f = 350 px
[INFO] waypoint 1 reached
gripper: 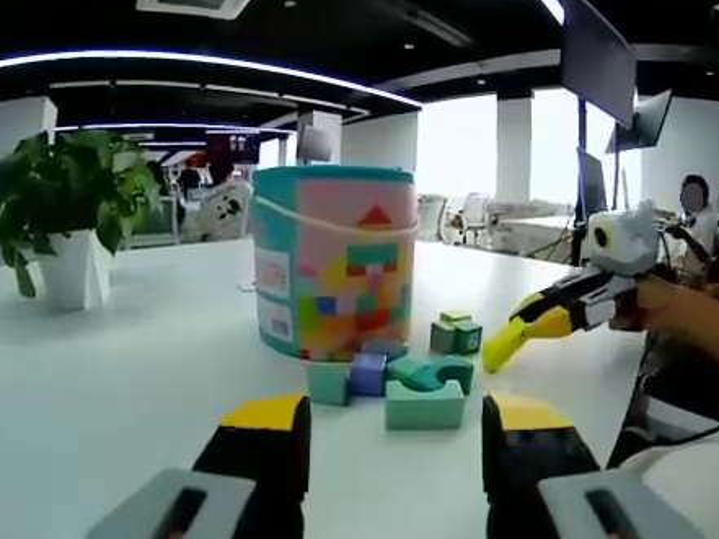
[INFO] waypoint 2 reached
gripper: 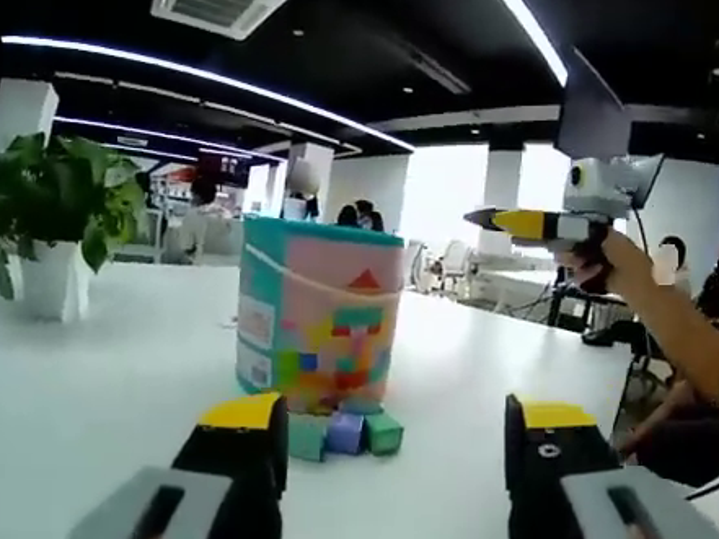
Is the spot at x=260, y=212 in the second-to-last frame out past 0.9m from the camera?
No
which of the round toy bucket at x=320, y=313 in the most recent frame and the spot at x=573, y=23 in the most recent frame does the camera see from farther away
That would be the spot at x=573, y=23 in the most recent frame.
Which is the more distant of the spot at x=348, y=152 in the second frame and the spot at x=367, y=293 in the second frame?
That's the spot at x=348, y=152 in the second frame.
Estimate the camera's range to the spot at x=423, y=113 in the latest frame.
Around 4.68m.
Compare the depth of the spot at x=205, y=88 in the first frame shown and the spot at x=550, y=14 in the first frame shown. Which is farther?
the spot at x=205, y=88 in the first frame shown
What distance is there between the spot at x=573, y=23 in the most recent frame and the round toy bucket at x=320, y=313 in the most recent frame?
About 3.09m.
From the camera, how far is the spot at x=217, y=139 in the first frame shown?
It's roughly 3.17m from the lens.
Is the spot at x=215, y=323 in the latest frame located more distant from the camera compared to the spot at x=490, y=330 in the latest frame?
No
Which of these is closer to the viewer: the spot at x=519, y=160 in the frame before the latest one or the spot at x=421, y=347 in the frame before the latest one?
The spot at x=421, y=347 in the frame before the latest one is closer.
